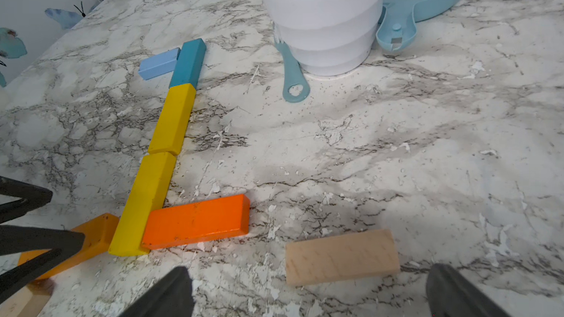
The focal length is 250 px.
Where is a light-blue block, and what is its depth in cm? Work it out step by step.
Location: (160, 64)
Endpoints: (139, 71), (177, 58)
Size in the image = sqrt((177 - 139)**2 + (71 - 58)**2) = 40 px
True size ~ 5.8 cm
Distance from the camera = focal length * true size / size in the image = 250 * 5.8 / 40 = 36.2 cm
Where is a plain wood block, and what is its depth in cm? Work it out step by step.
Location: (358, 255)
Endpoints: (286, 264), (396, 250)
Size in the image = sqrt((396 - 286)**2 + (264 - 250)**2) = 111 px
True size ~ 7.5 cm
Distance from the camera = focal length * true size / size in the image = 250 * 7.5 / 111 = 16.9 cm
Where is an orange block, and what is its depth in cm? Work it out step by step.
Location: (214, 219)
Endpoints: (145, 231), (248, 213)
Size in the image = sqrt((248 - 145)**2 + (231 - 213)**2) = 105 px
True size ~ 9.2 cm
Distance from the camera = focal length * true size / size in the image = 250 * 9.2 / 105 = 21.9 cm
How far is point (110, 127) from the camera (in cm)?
32.3
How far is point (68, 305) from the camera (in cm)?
20.9
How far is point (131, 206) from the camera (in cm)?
23.0
